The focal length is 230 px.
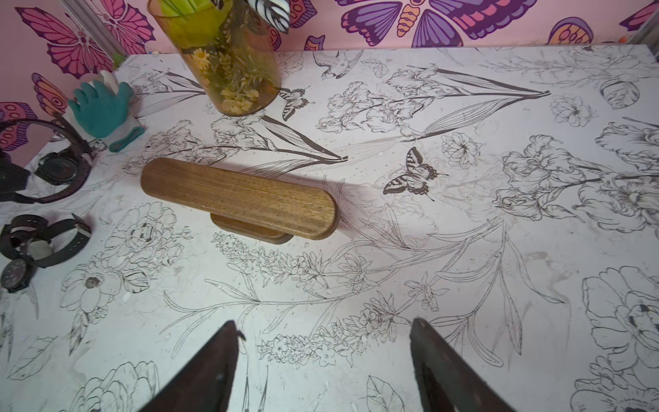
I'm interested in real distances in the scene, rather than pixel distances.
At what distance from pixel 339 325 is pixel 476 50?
0.517 m

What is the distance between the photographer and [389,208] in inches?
12.40

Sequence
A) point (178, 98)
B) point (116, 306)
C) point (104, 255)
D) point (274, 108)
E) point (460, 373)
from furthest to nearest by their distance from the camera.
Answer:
point (178, 98) > point (274, 108) > point (104, 255) > point (116, 306) > point (460, 373)

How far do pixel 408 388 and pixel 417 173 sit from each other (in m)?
0.240

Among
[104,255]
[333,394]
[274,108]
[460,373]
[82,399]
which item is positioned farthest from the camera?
[274,108]

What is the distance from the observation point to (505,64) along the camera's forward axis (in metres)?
0.413

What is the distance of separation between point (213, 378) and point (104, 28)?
91.2 centimetres

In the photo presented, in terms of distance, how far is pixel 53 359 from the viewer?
28.4 centimetres

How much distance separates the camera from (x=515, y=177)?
1.016ft

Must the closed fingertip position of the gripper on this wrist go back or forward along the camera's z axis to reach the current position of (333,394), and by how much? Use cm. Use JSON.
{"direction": "forward", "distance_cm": 13.5}

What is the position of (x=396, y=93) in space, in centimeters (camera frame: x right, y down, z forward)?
(13.2, -18.3, 41.7)

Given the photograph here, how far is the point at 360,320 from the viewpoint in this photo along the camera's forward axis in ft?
0.841

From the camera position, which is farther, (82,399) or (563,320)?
(82,399)

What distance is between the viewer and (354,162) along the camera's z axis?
359mm

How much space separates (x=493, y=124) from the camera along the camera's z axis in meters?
0.355

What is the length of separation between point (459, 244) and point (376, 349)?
150mm

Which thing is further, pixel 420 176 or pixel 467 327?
pixel 420 176

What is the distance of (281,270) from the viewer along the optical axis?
0.296 metres

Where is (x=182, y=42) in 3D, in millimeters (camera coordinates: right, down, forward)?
(-209, -220, 343)

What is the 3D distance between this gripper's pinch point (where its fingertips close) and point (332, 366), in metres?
0.182

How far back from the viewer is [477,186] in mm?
311

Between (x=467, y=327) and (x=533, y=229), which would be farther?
(x=533, y=229)

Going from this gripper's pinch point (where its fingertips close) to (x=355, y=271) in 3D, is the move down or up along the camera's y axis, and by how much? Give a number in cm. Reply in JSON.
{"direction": "down", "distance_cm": 2.8}

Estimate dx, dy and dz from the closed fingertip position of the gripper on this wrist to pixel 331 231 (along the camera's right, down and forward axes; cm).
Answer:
(0.7, -2.3, 13.8)

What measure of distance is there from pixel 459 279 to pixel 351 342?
0.138 metres

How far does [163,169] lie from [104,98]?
39.3 cm

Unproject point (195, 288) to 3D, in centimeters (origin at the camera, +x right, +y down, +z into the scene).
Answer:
(-16.5, 10.5, 30.0)
